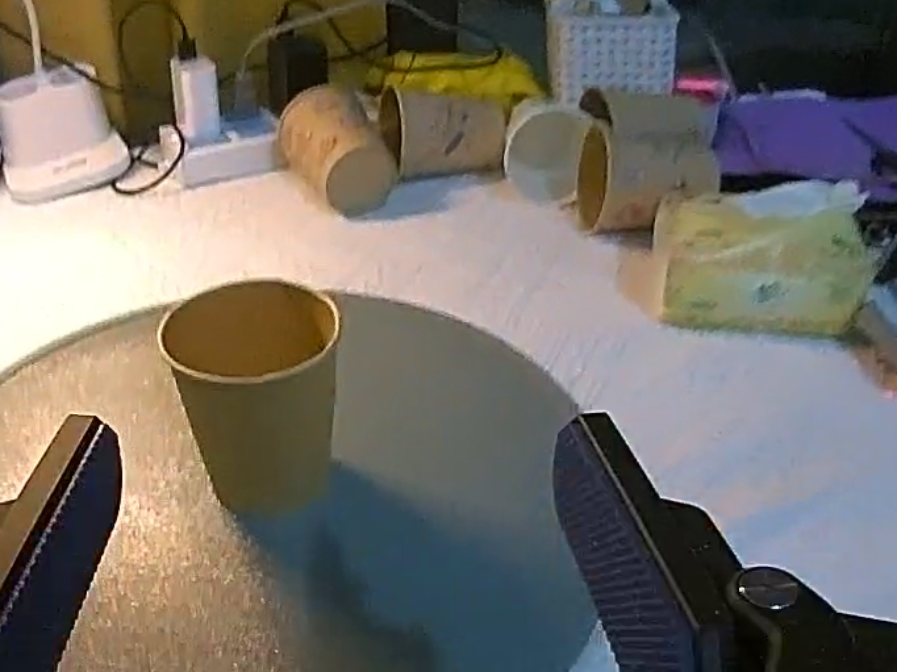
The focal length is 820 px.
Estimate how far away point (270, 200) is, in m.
0.59
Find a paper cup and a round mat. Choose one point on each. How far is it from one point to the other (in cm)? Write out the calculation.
Paper cup: at (253, 392), depth ≈ 27.9 cm
Round mat: at (454, 616), depth ≈ 26.8 cm
Offset in the image plane ≈ 11.0 cm
Depth offset = 27.9 - 26.8 = 1.1 cm
Distance = sqrt(offset in the image plane^2 + depth offset^2) = sqrt(11.0^2 + 1.1^2) = 11.1 cm
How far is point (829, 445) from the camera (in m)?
0.32
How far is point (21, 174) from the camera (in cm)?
61.5
